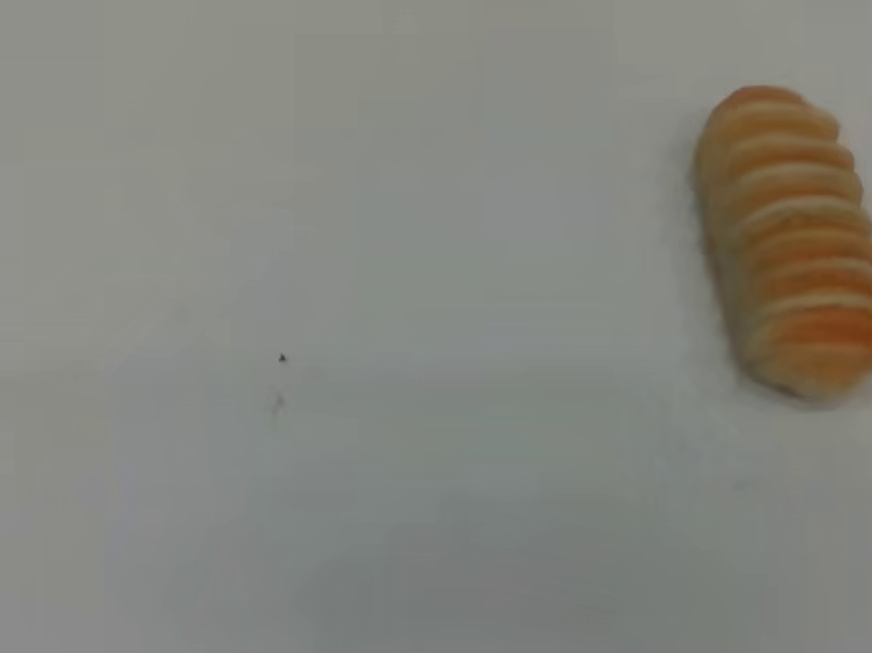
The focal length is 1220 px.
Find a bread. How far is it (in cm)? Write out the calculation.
Location: (795, 239)
Opposite edges: (710, 265), (871, 221)
Span in pixels = √((871 - 710)² + (265 - 221)²) = 167 px
True span ≈ 6.6 cm
Depth = focal length · true span / span in pixels = 1220 · 6.6 / 167 = 48.2 cm
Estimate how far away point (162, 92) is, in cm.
56.1
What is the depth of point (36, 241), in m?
0.52
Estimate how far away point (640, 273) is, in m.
0.52
